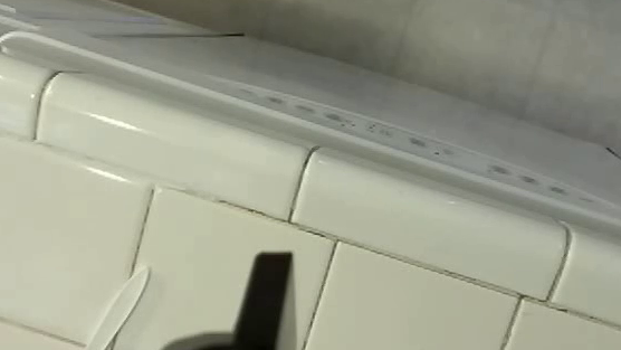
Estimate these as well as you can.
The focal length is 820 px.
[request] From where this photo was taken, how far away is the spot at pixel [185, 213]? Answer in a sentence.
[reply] The distance from the camera to the spot at pixel [185, 213] is 0.486 m.
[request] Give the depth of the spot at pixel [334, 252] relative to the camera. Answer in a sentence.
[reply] The camera is separated from the spot at pixel [334, 252] by 0.475 m.
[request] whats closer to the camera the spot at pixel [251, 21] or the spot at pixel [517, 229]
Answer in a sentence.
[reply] Between the spot at pixel [251, 21] and the spot at pixel [517, 229], the one that comes first in depth is the spot at pixel [517, 229].
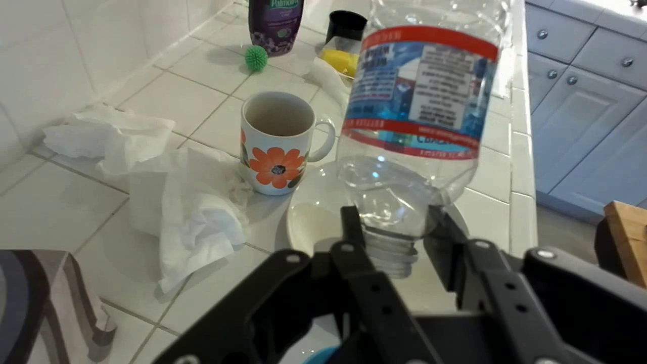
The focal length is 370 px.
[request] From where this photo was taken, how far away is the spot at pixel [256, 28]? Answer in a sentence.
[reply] The distance from the camera to the spot at pixel [256, 28] is 0.616 m.
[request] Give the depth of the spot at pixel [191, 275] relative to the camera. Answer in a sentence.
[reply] The camera is separated from the spot at pixel [191, 275] by 0.373 m.
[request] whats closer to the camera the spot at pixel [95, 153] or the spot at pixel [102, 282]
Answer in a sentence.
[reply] Between the spot at pixel [95, 153] and the spot at pixel [102, 282], the one that comes first in depth is the spot at pixel [102, 282].
